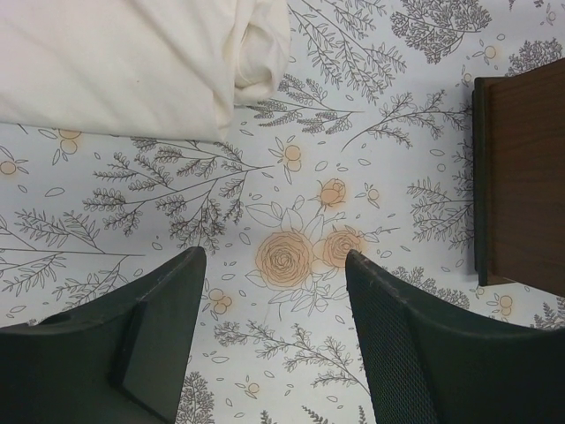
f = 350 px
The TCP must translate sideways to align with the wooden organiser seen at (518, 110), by 6 in to the right.
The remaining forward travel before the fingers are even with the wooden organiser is 4 in.
